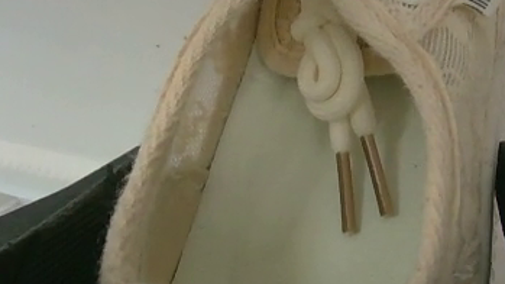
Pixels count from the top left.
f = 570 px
[request] left/right distance from the fingertips to the beige shoe at (349,106)
A rough figure will do. Use a full sentence.
[reply] The horizontal offset in the image from the tool tip to the beige shoe at (349,106) is 6 mm right.
[request] Checking: how far is the beige shoe at (349,106) from my camera right now? A rough figure will do. Use a full sentence.
[reply] The camera is separated from the beige shoe at (349,106) by 126 mm.
